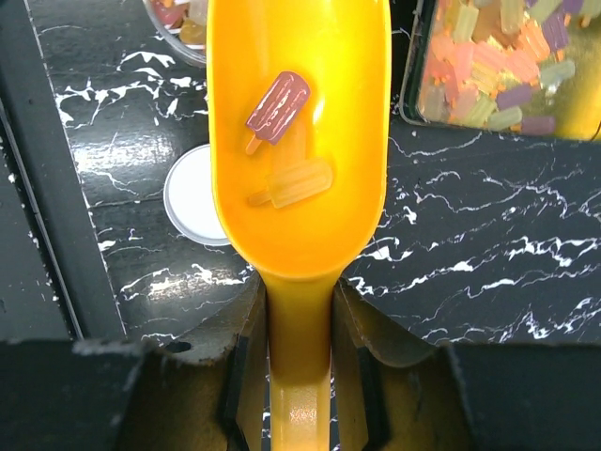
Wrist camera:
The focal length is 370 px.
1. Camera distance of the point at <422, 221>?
~38.2 centimetres
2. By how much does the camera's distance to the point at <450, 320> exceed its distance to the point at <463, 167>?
~6.5 centimetres
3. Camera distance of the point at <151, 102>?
~27.5 centimetres
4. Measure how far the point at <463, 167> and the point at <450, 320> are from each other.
~18.5 centimetres
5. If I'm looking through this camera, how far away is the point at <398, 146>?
~34.6 centimetres
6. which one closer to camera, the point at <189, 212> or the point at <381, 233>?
the point at <189, 212>
